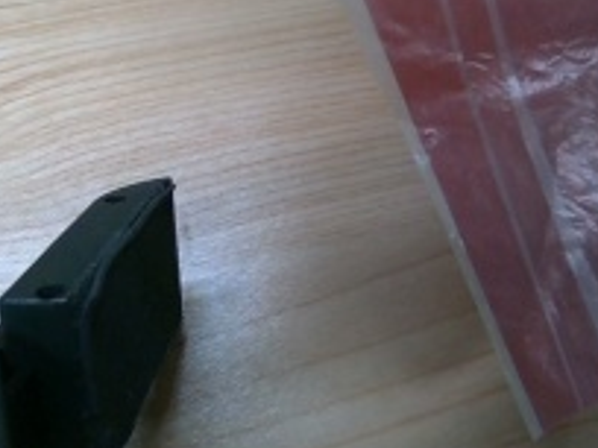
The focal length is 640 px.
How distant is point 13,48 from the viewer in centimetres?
13.5

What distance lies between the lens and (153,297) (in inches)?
3.31

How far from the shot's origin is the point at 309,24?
14.5 cm

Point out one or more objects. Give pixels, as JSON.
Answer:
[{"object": "bag", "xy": [578, 130]}]

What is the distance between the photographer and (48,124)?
0.127 metres

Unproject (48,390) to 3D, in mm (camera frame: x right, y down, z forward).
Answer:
(-26, 17, 68)

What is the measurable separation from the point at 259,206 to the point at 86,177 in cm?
3.3

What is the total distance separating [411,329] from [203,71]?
69 millimetres

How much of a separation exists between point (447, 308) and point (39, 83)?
9.3 cm

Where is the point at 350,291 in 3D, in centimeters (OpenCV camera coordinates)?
(0.9, 1.2, 11.5)

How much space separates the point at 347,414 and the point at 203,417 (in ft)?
0.076

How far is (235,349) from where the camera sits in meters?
0.109

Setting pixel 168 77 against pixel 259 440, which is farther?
pixel 168 77

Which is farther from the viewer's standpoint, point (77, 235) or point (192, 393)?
point (192, 393)

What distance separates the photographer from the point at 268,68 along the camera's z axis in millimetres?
137

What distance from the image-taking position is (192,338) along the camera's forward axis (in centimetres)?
10.9

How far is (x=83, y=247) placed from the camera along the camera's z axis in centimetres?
7.5
